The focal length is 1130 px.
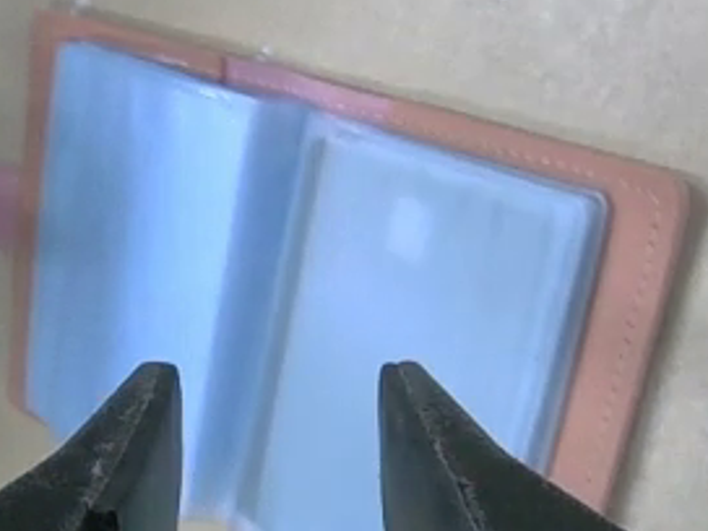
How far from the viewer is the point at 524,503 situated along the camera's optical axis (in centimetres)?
9.6

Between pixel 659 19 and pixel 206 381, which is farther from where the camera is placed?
pixel 206 381

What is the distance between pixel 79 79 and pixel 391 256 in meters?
0.090

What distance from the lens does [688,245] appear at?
0.636 ft

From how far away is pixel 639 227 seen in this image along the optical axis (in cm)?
19.5

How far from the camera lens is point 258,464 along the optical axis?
24.4cm

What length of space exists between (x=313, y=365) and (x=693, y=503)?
7.8 centimetres

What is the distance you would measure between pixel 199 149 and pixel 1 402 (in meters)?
0.109

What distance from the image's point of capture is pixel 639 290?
0.198 m

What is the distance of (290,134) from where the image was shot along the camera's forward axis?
0.229 metres

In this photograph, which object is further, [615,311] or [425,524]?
[615,311]

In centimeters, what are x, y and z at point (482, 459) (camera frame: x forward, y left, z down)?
(10.7, -1.2, 1.8)

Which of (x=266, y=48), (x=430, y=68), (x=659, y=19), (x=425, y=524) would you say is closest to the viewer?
(x=425, y=524)

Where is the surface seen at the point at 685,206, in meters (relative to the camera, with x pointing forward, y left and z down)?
(0.191, -0.055, -0.010)

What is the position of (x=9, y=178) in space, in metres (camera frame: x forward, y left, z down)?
(0.287, 0.089, -0.023)

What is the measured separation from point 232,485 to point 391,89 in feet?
0.308

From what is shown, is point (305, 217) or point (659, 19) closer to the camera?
point (659, 19)

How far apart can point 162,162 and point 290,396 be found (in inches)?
2.28

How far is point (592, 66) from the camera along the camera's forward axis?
0.198 m

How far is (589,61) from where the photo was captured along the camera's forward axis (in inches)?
7.81

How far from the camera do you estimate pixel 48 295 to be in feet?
0.907

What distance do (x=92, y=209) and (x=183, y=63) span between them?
0.041 m

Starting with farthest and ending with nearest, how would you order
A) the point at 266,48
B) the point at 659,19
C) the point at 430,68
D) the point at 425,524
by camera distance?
the point at 266,48 → the point at 430,68 → the point at 659,19 → the point at 425,524
